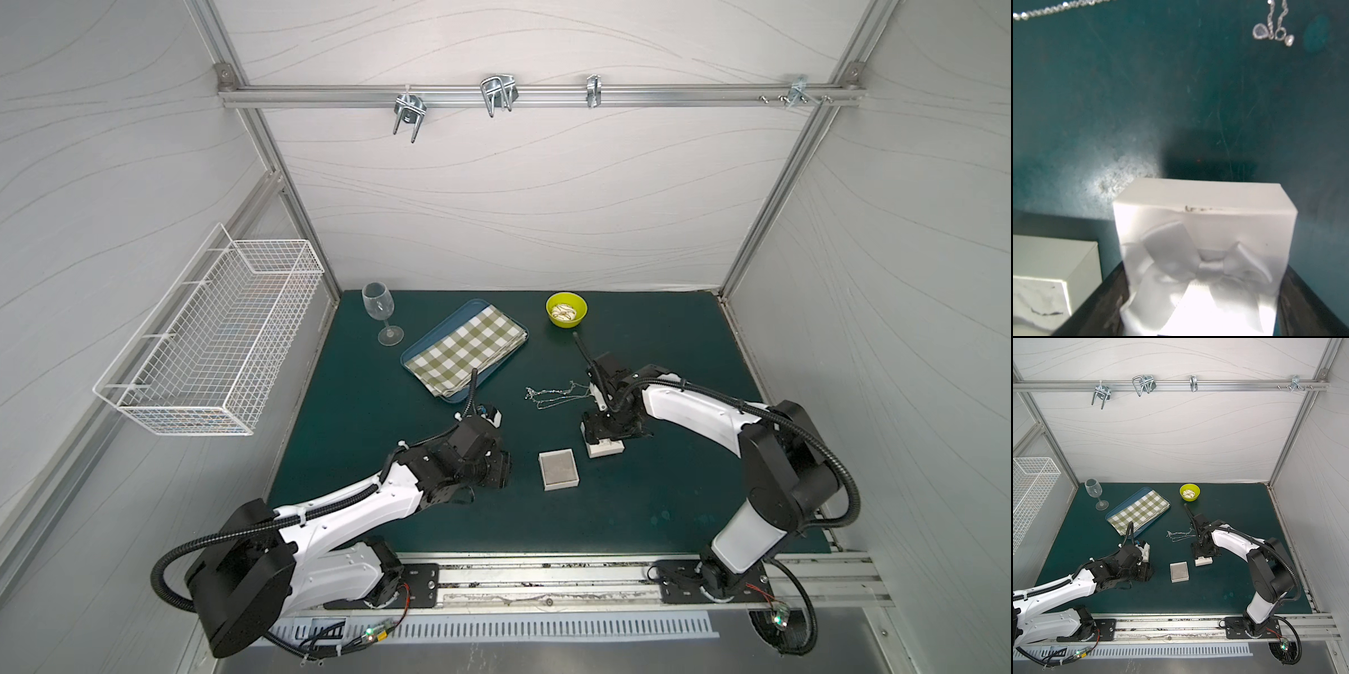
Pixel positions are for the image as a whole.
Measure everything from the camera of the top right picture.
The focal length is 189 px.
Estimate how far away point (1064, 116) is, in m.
0.112
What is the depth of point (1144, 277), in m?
0.073
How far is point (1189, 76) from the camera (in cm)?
10.1
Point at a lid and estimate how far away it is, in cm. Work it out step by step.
Position in the image: (1200, 232)
Opposite edges: (1122, 256), (1288, 256)
Size in pixels = 1288 − 1122 = 166 px
Actual size ≈ 6.7 cm
Distance from the camera = focal length × actual size ÷ size in pixels = 189 × 6.7 ÷ 166 = 7.6 cm
